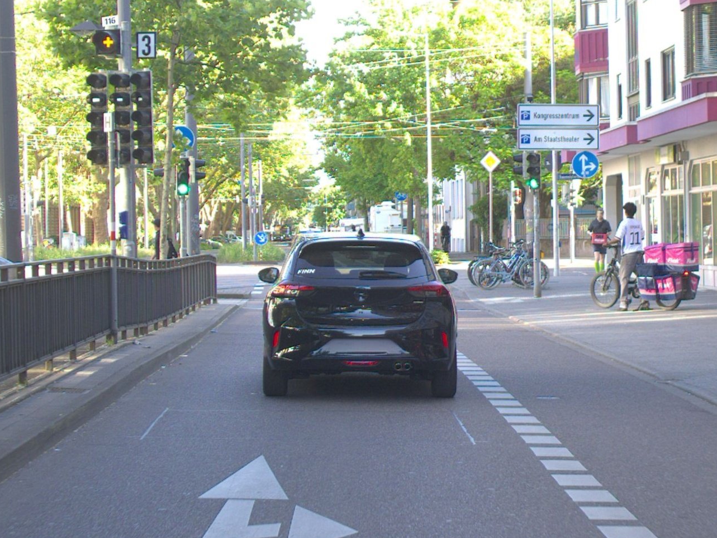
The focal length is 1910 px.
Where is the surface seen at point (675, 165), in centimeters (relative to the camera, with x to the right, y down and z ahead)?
(799, -259, 4807)

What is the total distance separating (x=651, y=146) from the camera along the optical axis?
48073 mm

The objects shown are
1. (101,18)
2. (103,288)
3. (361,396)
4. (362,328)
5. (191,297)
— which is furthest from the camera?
(101,18)

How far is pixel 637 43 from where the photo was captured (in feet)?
177

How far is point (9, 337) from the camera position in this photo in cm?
1415

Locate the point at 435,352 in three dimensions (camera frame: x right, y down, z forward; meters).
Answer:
(0.63, 0.68, 15.70)

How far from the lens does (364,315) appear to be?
15832mm

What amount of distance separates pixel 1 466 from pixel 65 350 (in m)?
6.04

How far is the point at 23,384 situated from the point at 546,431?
4322 mm

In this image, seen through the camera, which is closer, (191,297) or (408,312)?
(408,312)

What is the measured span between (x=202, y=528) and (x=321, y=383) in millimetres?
6761

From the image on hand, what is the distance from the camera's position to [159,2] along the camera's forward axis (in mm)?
33735

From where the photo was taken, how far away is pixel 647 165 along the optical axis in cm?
5275

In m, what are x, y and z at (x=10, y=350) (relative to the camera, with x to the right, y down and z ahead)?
(-2.56, 0.60, 14.18)

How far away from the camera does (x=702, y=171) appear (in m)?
44.2

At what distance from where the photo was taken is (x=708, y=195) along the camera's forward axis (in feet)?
145

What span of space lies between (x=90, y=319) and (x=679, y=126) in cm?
2424

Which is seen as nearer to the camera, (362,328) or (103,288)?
(362,328)

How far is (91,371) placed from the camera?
56.3ft

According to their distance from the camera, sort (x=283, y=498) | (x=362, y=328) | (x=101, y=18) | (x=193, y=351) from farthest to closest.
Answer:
(x=101, y=18) → (x=193, y=351) → (x=362, y=328) → (x=283, y=498)

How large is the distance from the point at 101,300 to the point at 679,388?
5.75 meters

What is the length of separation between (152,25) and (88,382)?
1833 centimetres
